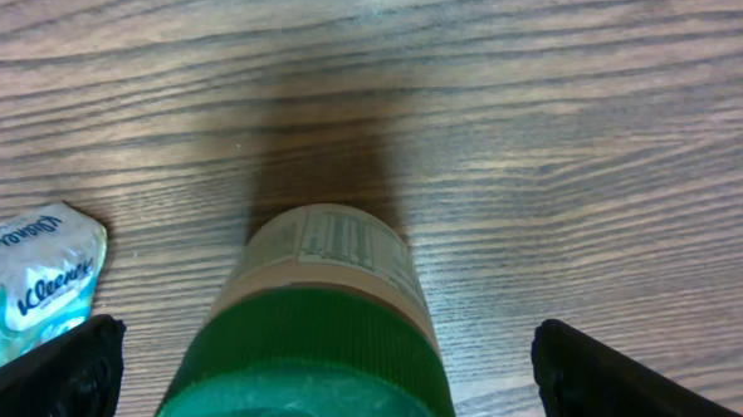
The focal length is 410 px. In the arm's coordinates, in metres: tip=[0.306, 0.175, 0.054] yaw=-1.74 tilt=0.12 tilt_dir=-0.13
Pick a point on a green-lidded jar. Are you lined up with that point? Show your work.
Green-lidded jar: pixel (312, 347)
Spot straight below the gripper: (339, 232)
Offset right in the image ≈ -0.004 m
Offset up in the image ≈ 0.012 m, after correcting for the viewing angle (in raw pixels, the point is below the landing spot)
Image right, in the arm's axes = (cos(yaw), sin(yaw)) = (cos(-1.74), sin(-1.74)) = (-0.168, -0.986)
Image up, in the arm's axes = (-sin(yaw), cos(yaw)) = (0.986, -0.168)
Move = offset right * image right + offset up * image up = -0.004 * (-0.168, -0.986) + 0.012 * (0.986, -0.168) = (0.013, 0.002) m
Target = tip + move = (0.306, 0.175) + (0.013, 0.002) = (0.319, 0.177) m
Distance to move = sqrt(0.013^2 + 0.002^2) = 0.013 m
Lined up (within 0.02 m)? 0.013 < 0.02, so yes
